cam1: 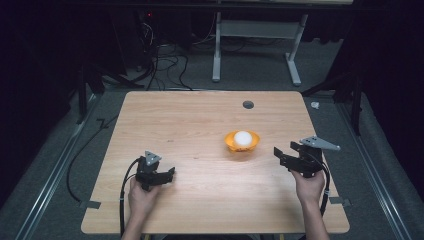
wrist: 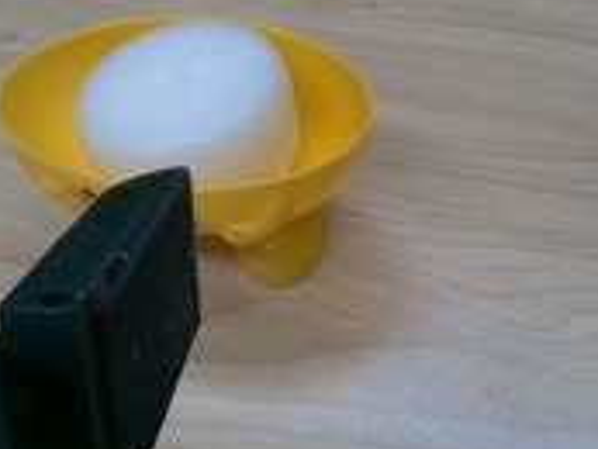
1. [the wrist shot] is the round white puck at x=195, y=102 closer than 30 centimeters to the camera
yes
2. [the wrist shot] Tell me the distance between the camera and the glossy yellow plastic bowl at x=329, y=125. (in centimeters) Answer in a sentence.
The distance from the camera to the glossy yellow plastic bowl at x=329, y=125 comes out to 23.3 centimeters.
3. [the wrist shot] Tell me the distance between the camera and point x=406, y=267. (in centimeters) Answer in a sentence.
Seen from the camera, point x=406, y=267 lies at a depth of 24.4 centimeters.
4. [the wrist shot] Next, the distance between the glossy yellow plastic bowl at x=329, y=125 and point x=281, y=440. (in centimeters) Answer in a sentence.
The distance separating the glossy yellow plastic bowl at x=329, y=125 and point x=281, y=440 is roughly 9.4 centimeters.
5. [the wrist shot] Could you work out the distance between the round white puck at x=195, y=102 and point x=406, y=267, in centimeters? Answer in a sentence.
Between the round white puck at x=195, y=102 and point x=406, y=267, the distance is 8.6 centimeters.
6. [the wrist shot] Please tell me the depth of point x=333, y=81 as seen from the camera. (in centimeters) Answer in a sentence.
The distance from the camera to point x=333, y=81 comes out to 23.3 centimeters.
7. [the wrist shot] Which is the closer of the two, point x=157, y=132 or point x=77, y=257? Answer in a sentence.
Of point x=77, y=257 and point x=157, y=132, the one nearer the lens is point x=77, y=257.
